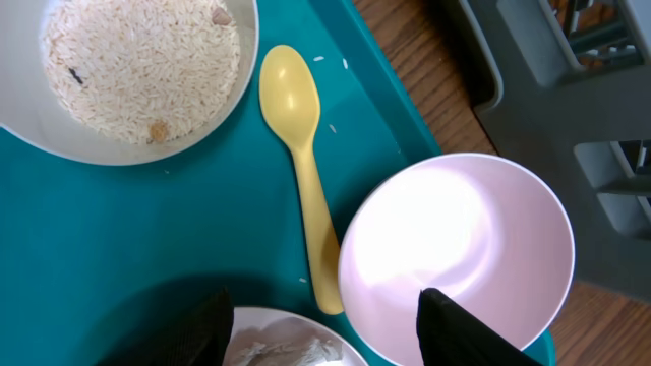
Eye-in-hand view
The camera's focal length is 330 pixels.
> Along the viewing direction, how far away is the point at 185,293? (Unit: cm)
19 cm
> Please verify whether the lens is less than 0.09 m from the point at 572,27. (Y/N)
N
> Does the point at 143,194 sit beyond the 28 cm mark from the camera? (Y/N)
N
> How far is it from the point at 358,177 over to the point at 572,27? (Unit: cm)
17 cm
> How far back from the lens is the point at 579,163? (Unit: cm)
18 cm
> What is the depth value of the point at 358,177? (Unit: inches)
8 in
